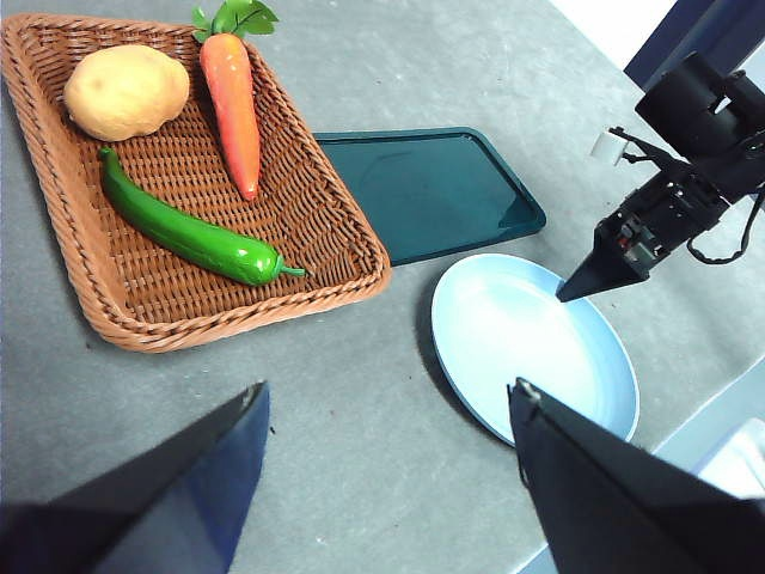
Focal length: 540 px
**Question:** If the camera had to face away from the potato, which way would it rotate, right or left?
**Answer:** right

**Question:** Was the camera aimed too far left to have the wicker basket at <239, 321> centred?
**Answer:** no

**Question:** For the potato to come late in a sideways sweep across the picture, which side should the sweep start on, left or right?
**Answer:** right

